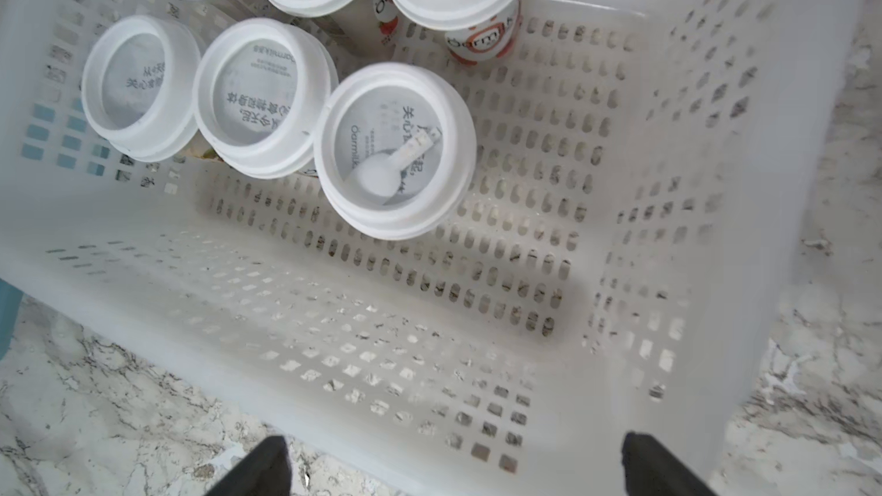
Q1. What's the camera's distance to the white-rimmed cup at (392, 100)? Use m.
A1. 0.169 metres

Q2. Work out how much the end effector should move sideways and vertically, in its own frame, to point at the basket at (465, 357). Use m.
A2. right by 0.008 metres / down by 0.054 metres

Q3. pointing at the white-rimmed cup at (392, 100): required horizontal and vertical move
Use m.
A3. left by 0.025 metres / up by 0.062 metres

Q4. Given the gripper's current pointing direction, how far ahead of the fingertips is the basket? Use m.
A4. 0.095 metres

